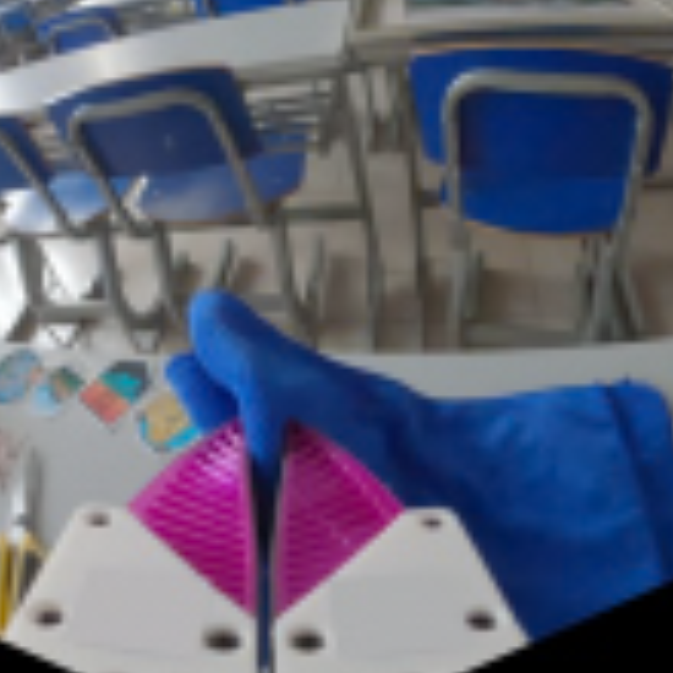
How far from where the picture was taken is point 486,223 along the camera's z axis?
888mm

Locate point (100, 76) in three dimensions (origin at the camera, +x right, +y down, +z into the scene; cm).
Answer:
(-47.1, -50.9, 90.7)

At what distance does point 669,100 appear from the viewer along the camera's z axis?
0.57m

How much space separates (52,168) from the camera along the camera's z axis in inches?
36.78

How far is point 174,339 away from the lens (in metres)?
1.45

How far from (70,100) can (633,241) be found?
1.57 metres

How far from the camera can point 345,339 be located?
140.6 centimetres

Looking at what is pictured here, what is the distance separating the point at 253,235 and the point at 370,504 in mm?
1704

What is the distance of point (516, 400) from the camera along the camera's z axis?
0.29 meters

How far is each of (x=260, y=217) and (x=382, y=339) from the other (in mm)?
528

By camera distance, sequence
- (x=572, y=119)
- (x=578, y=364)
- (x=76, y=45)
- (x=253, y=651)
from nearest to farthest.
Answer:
(x=253, y=651)
(x=578, y=364)
(x=572, y=119)
(x=76, y=45)

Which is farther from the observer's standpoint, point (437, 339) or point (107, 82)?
point (437, 339)

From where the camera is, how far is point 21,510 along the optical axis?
293mm

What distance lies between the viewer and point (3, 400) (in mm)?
365

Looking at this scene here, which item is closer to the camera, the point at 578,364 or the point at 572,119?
the point at 578,364

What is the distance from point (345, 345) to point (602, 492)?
115.8 centimetres

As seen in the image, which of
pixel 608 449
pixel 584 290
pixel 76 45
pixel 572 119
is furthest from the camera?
pixel 76 45

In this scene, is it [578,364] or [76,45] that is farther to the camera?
[76,45]

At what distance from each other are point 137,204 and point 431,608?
47.83 inches

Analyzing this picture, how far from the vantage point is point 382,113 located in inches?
87.12

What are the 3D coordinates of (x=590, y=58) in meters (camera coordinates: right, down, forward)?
(0.333, -0.323, 0.550)

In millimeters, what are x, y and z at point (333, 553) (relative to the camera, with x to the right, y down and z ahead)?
(1, 43, 99)

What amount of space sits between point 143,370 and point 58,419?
7.5 cm
